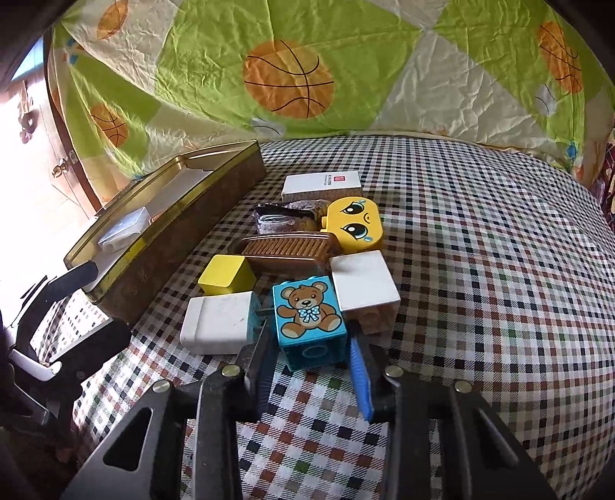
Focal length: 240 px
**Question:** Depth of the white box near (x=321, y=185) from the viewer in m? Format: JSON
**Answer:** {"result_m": 0.214}

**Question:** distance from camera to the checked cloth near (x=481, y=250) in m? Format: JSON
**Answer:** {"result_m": 0.159}

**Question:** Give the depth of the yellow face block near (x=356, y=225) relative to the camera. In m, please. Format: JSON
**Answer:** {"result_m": 0.154}

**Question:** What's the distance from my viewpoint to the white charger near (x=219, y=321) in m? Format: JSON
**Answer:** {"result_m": 0.130}

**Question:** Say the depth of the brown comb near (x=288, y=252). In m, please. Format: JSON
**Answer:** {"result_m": 0.145}

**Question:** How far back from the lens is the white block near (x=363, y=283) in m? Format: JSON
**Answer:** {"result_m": 0.120}

